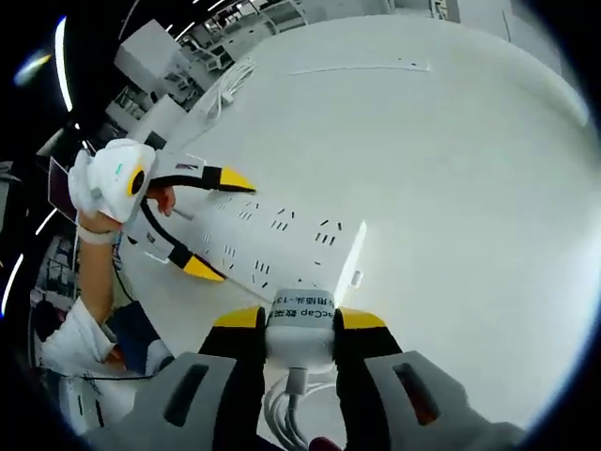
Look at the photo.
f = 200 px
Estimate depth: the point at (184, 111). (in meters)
1.623 m
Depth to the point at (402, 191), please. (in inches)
6.7 in
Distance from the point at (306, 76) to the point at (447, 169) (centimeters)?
31.8 cm
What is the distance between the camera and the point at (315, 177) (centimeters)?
21.7 cm
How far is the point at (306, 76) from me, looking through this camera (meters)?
0.316 m
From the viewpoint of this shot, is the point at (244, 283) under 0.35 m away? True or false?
true
